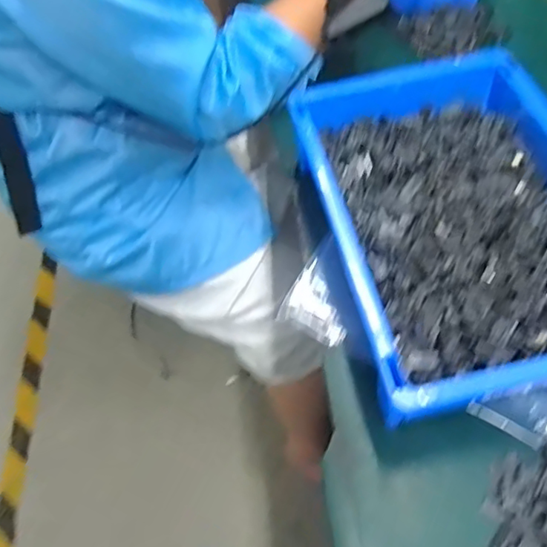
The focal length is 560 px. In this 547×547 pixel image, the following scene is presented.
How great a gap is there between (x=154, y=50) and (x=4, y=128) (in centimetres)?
25.7

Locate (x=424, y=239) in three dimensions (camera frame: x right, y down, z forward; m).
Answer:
(0.119, -0.027, 0.434)

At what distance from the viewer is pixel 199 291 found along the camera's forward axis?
75.6 centimetres

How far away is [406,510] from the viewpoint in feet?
1.204

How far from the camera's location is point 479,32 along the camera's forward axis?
2.068 feet

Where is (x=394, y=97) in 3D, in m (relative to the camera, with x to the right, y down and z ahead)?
(0.118, -0.172, 0.537)

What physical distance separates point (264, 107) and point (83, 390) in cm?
85.2

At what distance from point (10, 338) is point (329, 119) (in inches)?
49.61

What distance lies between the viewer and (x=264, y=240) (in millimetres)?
735

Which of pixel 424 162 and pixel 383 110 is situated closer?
pixel 424 162

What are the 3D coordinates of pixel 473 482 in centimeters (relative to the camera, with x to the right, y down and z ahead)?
(13.1, 13.7, 37.0)

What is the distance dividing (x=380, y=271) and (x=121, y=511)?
0.905 meters

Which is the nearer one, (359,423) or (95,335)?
(359,423)

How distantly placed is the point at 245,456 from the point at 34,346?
583 mm

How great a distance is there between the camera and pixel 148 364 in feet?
4.050

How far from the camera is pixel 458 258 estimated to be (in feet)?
1.335

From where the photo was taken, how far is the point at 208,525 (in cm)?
107.8

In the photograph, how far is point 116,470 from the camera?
3.755 ft

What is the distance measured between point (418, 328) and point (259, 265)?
364 millimetres

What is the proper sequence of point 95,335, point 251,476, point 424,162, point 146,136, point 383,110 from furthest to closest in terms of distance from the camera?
point 95,335 → point 251,476 → point 146,136 → point 383,110 → point 424,162

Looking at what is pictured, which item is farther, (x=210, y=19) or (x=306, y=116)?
(x=210, y=19)

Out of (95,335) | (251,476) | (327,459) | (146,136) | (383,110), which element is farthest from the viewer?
(95,335)

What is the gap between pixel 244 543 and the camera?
105.2 centimetres
